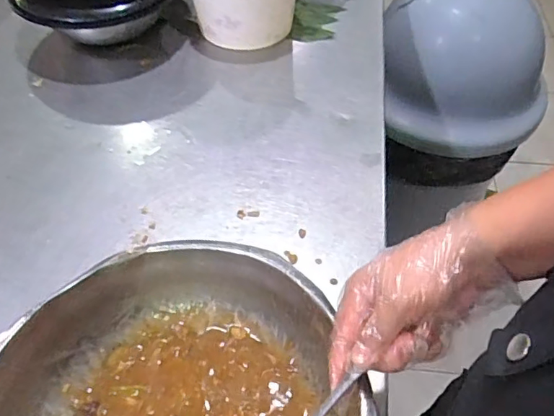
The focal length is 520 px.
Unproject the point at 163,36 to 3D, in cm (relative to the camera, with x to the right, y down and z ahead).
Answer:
(-17.7, -26.7, 81.0)

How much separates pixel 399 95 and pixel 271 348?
768 millimetres

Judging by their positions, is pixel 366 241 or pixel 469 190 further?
pixel 469 190

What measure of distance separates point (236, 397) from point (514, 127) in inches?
37.13

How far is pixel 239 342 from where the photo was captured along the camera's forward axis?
0.471 meters

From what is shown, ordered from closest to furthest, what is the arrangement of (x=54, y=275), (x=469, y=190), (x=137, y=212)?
1. (x=54, y=275)
2. (x=137, y=212)
3. (x=469, y=190)

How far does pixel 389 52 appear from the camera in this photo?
3.558 ft

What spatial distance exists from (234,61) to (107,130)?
0.227m

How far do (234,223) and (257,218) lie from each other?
27 millimetres

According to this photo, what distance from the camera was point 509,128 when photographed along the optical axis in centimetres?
112.2

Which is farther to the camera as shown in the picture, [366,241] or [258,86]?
[258,86]

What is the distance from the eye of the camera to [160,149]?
652 mm

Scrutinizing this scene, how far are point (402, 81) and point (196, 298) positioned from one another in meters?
0.768

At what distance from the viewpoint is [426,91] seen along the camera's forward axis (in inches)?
43.07

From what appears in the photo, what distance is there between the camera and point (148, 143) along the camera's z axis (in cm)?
65.6

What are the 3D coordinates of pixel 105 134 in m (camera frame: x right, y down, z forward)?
(-0.221, -0.095, 0.669)

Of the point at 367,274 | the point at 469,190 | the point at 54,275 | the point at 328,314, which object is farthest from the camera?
the point at 469,190

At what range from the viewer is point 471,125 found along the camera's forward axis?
111.3 centimetres

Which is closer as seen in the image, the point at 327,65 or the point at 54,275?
the point at 54,275

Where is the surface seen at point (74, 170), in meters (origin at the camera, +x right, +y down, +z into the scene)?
(-0.249, -0.046, 0.636)

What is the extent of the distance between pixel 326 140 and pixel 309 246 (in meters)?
0.167

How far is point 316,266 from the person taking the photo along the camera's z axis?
55.4 cm

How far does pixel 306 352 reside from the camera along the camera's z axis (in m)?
0.440
